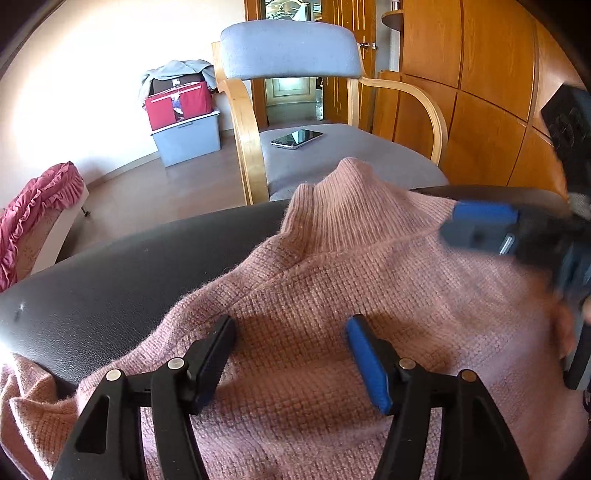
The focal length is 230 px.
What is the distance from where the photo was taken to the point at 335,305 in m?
0.13

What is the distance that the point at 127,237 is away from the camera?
195 millimetres

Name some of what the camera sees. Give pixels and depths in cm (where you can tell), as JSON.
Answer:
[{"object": "grey upholstered chair", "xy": [296, 55]}, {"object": "pink knitted sweater", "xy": [332, 280], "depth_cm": 13.7}, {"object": "phone", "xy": [297, 138], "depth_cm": 56.5}]

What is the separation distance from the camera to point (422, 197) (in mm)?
195

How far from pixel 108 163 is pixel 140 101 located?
0.81 metres

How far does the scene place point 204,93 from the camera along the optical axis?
4.314 ft

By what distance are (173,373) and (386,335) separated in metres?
0.11

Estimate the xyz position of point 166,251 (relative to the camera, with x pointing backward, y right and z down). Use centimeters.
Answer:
(-17.9, -10.9, -0.5)

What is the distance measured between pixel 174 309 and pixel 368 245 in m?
0.14

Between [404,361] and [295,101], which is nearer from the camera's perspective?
[404,361]

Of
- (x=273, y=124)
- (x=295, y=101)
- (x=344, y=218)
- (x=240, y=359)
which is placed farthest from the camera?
(x=295, y=101)

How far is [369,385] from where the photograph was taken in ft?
0.25

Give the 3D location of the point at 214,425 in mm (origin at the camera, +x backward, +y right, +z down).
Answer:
(-78, -34, 76)

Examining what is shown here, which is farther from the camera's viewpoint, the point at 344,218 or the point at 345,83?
the point at 345,83

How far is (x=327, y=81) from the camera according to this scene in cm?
198.3

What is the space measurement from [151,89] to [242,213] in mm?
1868

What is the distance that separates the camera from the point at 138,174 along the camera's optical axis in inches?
65.32

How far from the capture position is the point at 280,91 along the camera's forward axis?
2.63 m
